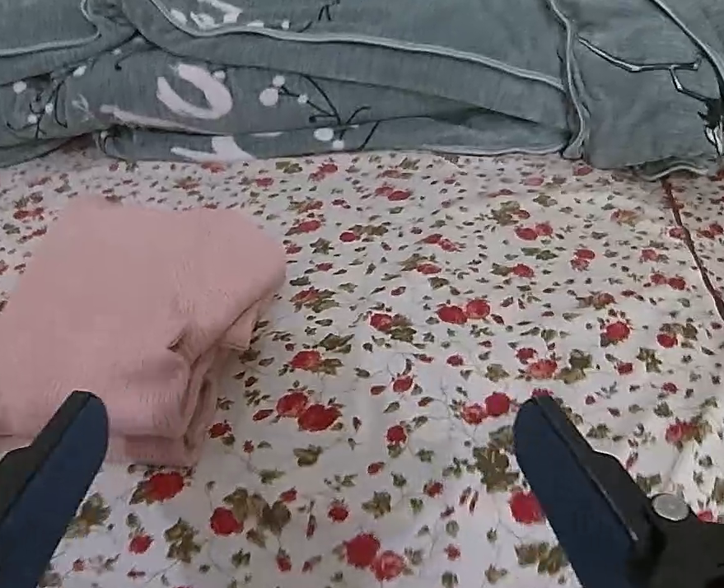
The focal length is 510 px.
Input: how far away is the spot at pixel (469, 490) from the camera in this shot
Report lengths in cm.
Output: 26.6cm
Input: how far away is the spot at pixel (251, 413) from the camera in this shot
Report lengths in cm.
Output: 31.0cm
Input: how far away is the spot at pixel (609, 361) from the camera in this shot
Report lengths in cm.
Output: 33.8cm
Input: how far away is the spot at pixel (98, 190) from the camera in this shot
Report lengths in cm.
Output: 54.8cm
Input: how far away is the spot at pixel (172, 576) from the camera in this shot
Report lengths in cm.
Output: 23.5cm
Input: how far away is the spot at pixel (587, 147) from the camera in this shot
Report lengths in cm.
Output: 56.2cm
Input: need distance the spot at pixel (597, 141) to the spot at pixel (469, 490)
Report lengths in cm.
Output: 46.1cm
